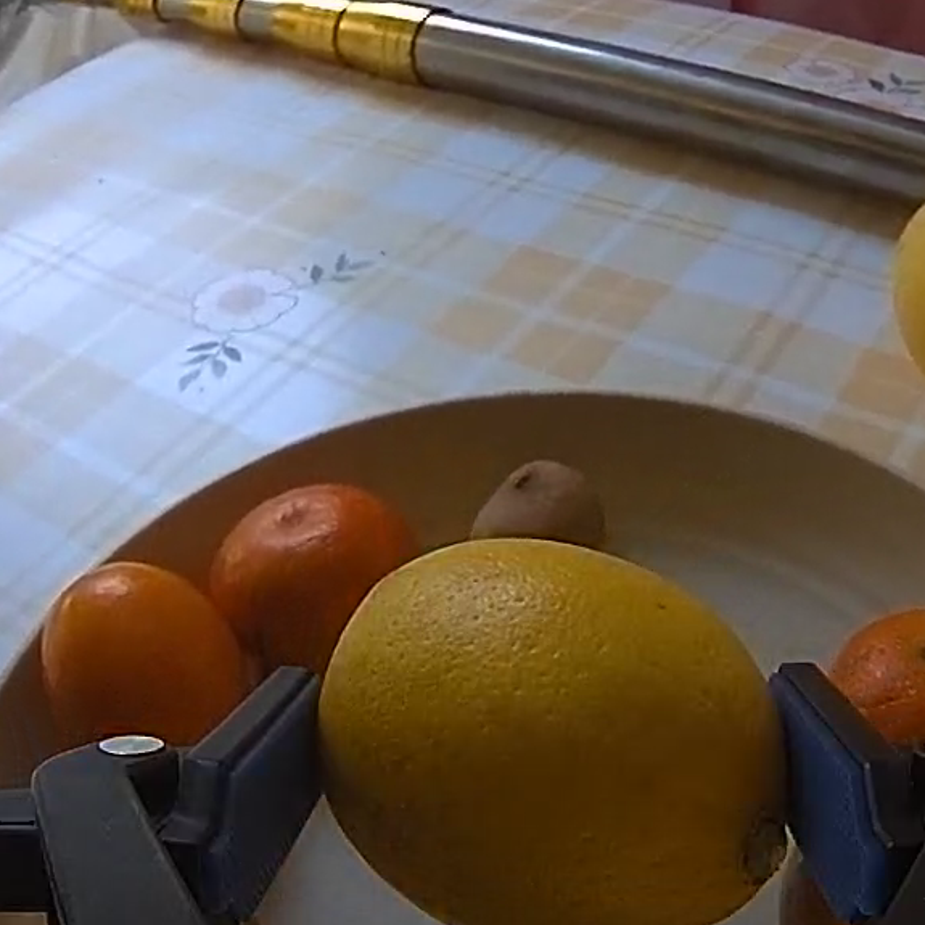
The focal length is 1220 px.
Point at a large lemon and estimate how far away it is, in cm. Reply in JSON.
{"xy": [552, 745], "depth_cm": 11.8}
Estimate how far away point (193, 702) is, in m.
0.198
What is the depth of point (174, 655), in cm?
19.8
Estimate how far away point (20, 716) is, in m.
0.193
